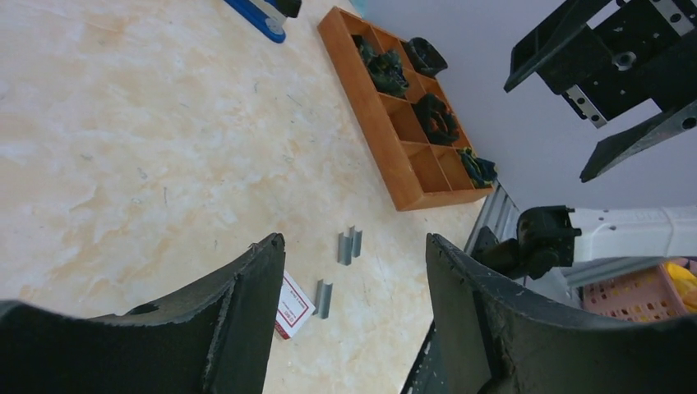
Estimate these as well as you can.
Question: What distance separates point 342,84 from the camera?
Answer: Around 56.2 cm.

Question: Length of the straight line joining point 368,154 and point 275,75?
Answer: Around 16.9 cm.

Question: I'm trying to tell which is farther from the camera, point 304,355 or point 368,154.
Answer: Point 368,154.

Question: Point 403,179 closer than 22 cm to the lens? Answer yes or no.
Answer: No.

Question: How far into the scene is point 237,46, counting from the camera?
Answer: Around 43.5 cm.

